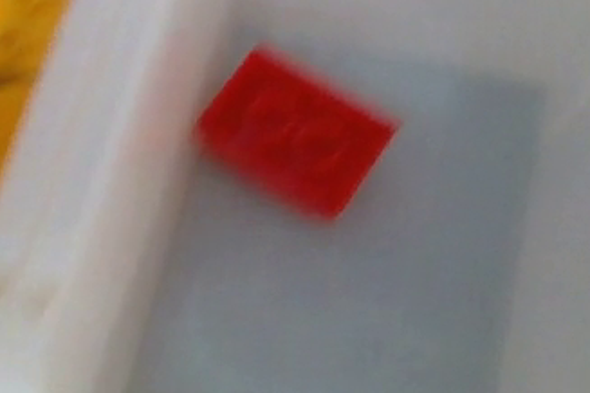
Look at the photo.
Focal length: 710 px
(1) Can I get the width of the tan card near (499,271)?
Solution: can't see any tan card
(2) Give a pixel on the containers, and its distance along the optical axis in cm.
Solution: (69,242), 13.5 centimeters
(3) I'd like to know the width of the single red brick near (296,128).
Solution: 4.8 centimeters
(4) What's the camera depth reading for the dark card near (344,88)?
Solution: not in the image
